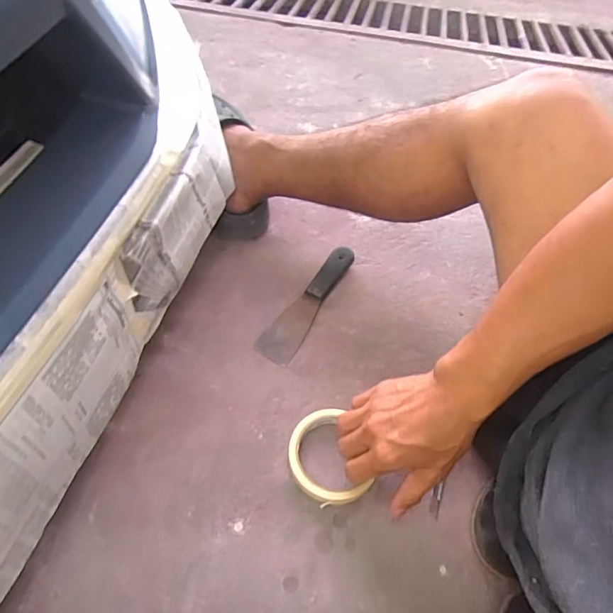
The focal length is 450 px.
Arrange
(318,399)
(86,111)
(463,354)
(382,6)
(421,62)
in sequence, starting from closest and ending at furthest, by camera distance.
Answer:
(463,354), (86,111), (318,399), (421,62), (382,6)

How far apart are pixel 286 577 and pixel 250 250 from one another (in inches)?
16.19

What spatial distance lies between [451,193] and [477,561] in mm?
377

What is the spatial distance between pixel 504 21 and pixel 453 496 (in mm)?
1299

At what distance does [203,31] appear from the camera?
1055 mm

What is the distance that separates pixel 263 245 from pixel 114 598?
1.462 feet

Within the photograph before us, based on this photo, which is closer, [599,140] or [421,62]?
[599,140]

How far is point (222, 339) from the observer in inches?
22.42

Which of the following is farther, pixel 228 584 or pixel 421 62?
pixel 421 62

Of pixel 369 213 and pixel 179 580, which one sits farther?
pixel 369 213

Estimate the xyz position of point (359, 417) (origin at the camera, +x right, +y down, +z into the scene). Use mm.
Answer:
(51, 107, 436)

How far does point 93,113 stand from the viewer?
426 millimetres

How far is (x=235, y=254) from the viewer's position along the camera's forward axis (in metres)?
0.652

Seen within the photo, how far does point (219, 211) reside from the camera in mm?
590

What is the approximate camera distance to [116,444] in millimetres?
480

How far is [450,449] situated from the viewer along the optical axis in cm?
38.9

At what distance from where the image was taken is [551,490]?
32.2cm

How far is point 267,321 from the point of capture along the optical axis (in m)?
0.588

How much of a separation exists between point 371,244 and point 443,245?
0.112 m

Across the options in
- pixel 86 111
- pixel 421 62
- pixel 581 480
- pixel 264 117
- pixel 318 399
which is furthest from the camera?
pixel 421 62

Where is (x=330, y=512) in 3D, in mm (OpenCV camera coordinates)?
(24, 206, 454)

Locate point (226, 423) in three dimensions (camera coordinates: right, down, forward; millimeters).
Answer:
(-89, 131, 505)

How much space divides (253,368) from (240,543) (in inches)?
7.44
